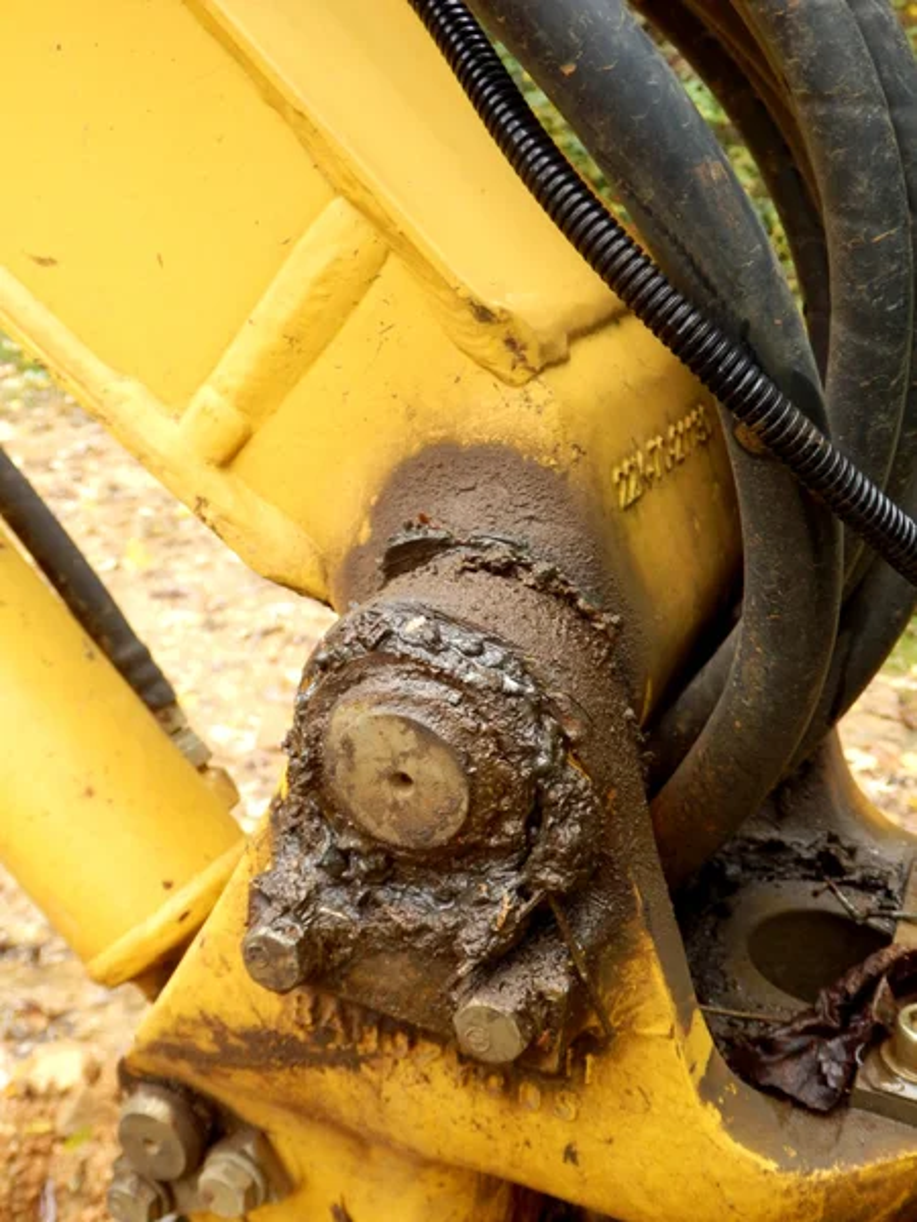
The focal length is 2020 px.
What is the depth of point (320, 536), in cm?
75.5
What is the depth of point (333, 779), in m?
0.676
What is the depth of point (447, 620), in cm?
67.4
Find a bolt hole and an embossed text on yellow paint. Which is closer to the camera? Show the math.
Bolt hole: at (810, 950), depth ~ 88.7 cm
Embossed text on yellow paint: at (661, 457), depth ~ 76.8 cm
Depths: 76.8 < 88.7
Closer: embossed text on yellow paint
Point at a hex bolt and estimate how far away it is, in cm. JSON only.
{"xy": [159, 1133], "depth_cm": 76.6}
